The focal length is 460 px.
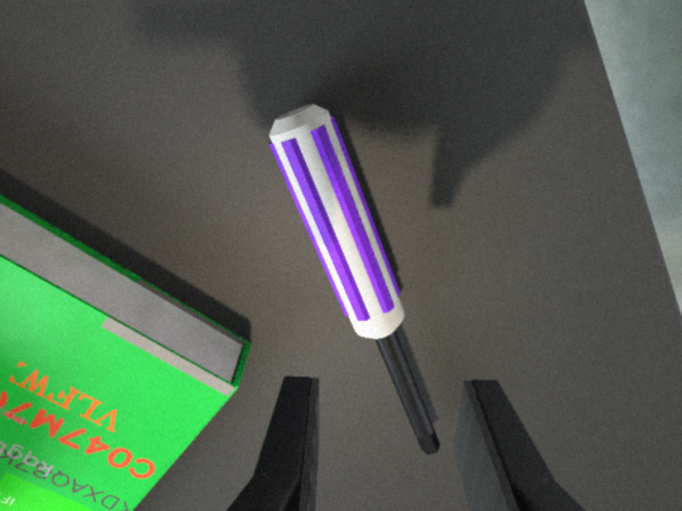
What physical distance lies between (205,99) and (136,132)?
0.076ft

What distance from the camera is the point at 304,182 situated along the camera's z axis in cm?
12.2

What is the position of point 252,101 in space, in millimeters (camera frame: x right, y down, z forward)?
(-25, -43, 131)

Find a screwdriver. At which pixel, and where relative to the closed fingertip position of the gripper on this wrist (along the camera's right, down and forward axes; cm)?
(348, 244), offset (-0.7, -3.5, 3.7)

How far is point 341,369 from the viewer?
0.562 ft

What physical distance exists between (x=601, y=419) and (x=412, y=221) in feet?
0.378

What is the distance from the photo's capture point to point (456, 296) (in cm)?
15.8

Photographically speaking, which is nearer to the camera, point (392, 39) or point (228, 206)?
point (392, 39)

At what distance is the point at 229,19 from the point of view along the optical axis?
12.2cm

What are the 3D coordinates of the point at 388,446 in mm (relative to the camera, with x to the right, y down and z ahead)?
(19, 78, 188)

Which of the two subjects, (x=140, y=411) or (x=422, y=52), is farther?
(x=140, y=411)

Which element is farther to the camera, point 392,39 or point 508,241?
point 508,241

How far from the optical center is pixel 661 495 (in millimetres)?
200

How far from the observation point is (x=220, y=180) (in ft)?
0.461

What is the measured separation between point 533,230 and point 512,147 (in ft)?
0.094

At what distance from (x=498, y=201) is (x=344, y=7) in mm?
72

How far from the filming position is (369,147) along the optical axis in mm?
136

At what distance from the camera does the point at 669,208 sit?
2.330ft
